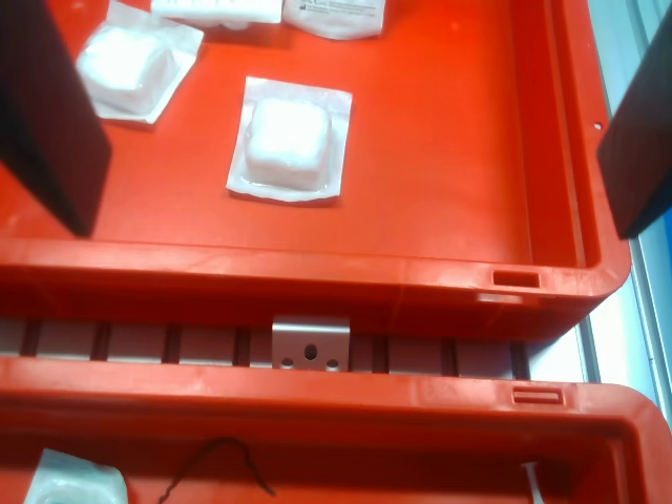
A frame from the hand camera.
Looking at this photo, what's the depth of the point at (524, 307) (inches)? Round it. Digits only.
13
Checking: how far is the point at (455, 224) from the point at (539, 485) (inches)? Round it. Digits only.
6
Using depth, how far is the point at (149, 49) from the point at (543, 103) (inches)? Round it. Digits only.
10
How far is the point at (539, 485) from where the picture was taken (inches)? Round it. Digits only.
13
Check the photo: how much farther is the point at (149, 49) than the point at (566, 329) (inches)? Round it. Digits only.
3
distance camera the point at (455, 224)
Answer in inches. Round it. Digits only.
16
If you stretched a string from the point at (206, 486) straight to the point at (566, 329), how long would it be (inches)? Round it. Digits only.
8
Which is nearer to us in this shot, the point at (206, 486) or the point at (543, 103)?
point at (206, 486)
